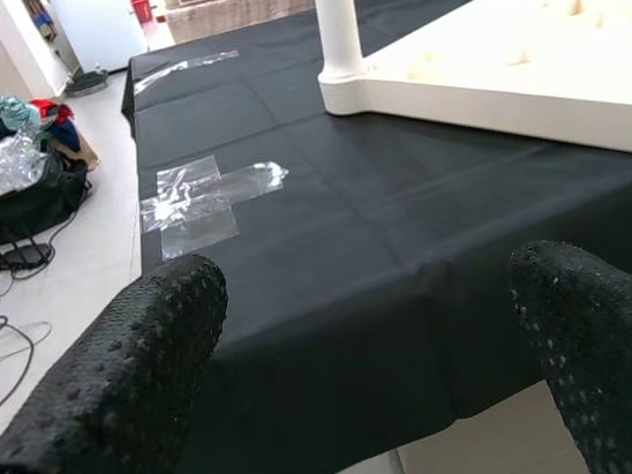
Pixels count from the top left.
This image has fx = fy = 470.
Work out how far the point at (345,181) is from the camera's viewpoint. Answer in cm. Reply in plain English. Close to 34.5 cm.
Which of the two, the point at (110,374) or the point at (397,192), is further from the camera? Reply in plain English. The point at (397,192) is the more distant one.
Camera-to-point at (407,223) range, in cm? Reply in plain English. I'd estimate 28.8 cm.
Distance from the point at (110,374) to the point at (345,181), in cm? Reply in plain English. approx 29.3 cm
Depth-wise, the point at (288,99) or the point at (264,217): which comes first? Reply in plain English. The point at (264,217) sits closer.
